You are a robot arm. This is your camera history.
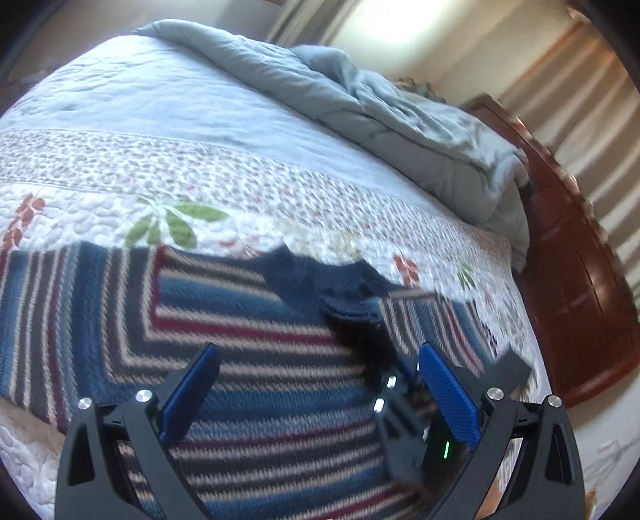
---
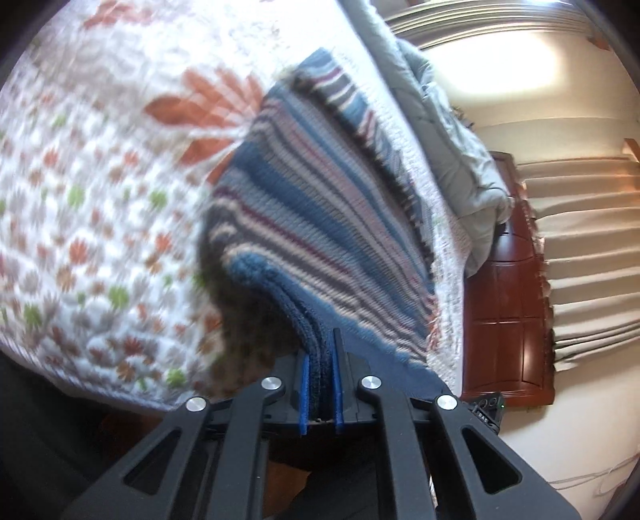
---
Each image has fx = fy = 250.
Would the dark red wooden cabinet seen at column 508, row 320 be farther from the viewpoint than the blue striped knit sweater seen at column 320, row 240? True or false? True
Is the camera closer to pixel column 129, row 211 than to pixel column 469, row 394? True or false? True
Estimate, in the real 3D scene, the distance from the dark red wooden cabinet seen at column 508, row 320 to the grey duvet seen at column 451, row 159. ~0.868 metres
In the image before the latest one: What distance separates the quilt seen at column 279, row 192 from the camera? ~0.376 metres
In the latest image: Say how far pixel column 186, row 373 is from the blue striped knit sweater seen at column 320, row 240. ~0.173 metres
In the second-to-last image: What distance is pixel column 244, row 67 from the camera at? ~0.544 metres
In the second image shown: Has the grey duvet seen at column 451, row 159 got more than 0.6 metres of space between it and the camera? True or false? True
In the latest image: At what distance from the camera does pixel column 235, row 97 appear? ~0.176 metres
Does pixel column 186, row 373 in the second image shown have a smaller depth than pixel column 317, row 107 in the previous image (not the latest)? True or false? True
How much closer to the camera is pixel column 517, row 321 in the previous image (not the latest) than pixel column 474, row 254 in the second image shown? 0.494 metres
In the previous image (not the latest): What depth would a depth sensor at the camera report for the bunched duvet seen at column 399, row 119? ~0.581 metres
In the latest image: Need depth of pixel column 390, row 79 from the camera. ~0.745 metres
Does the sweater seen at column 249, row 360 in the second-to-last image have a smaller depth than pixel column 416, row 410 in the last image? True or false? False
